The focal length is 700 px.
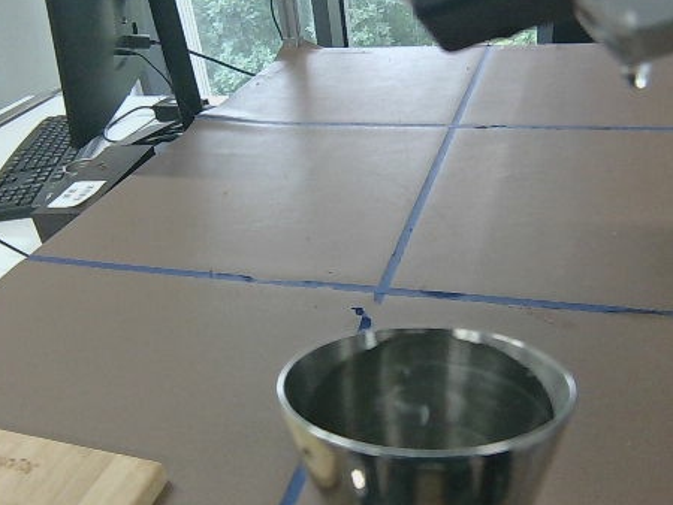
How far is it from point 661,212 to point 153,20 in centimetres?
82.1

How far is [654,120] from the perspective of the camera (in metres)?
0.897

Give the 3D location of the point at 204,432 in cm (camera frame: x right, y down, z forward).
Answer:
(-9.6, 13.1, 51.1)

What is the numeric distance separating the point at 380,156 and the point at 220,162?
0.707 feet

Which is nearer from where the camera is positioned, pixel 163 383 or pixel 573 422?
pixel 573 422

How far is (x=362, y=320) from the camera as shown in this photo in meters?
0.604

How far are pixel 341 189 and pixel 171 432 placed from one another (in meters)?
0.398

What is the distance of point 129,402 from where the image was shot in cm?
54.8

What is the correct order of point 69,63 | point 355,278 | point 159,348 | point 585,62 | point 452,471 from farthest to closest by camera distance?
point 585,62, point 69,63, point 355,278, point 159,348, point 452,471

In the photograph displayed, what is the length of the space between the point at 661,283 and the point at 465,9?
0.552m

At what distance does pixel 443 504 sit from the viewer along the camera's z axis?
0.158 metres

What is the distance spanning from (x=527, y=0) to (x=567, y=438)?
0.407 meters

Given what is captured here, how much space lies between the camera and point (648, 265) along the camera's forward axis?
62.1 cm

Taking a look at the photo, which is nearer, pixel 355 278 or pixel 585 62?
pixel 355 278

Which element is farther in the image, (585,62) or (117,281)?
(585,62)

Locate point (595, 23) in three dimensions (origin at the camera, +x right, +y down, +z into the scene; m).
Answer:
(0.042, -0.037, 0.110)

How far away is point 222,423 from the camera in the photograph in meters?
0.516

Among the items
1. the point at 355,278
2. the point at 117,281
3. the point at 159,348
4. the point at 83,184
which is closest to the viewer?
the point at 159,348

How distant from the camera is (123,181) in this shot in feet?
3.012

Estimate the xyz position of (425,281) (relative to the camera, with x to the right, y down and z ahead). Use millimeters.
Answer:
(83, 27, 643)

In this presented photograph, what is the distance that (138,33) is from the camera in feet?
3.830

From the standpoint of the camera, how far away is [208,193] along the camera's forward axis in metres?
0.859

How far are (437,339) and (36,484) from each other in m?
0.360
